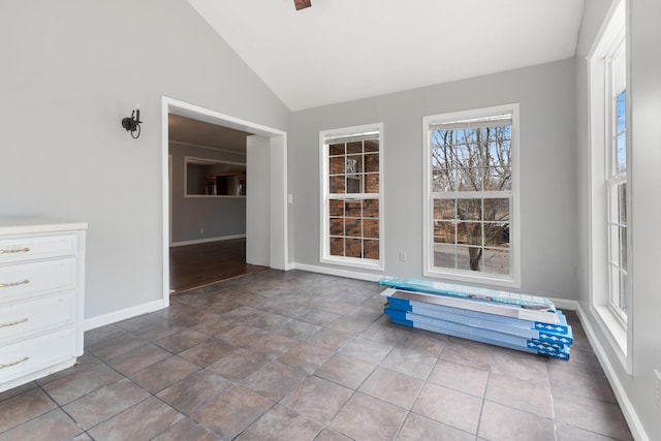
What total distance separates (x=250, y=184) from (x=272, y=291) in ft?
7.20

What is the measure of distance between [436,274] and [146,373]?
3020 mm

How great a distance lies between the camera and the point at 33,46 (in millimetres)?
2301

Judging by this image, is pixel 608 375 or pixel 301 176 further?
pixel 301 176

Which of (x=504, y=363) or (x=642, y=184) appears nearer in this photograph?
(x=642, y=184)

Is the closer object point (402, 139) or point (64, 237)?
point (64, 237)

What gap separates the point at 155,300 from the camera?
3117 mm

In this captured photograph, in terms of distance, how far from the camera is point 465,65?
3.37 m

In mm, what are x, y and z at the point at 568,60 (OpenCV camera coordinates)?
(2280, -1533, 3006)

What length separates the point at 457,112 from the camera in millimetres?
3553

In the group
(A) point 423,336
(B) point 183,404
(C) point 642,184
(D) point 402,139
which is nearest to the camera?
(C) point 642,184

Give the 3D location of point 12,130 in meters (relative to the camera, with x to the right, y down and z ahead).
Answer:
(-2.24, -0.63, 2.21)

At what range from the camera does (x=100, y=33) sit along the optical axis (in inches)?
105

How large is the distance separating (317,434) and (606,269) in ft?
7.74

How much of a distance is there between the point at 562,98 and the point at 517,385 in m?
2.72

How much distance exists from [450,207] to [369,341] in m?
2.03

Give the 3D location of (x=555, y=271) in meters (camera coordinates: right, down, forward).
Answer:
(2.26, 0.51, 3.15)

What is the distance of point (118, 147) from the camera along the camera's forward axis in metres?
2.80

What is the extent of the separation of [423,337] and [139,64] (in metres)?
3.50

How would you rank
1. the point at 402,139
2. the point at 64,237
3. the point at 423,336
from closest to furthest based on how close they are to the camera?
the point at 64,237, the point at 423,336, the point at 402,139

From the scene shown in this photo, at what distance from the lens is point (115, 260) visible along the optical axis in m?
2.79

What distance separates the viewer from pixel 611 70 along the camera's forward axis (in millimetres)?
2246

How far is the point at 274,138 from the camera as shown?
4.85 meters
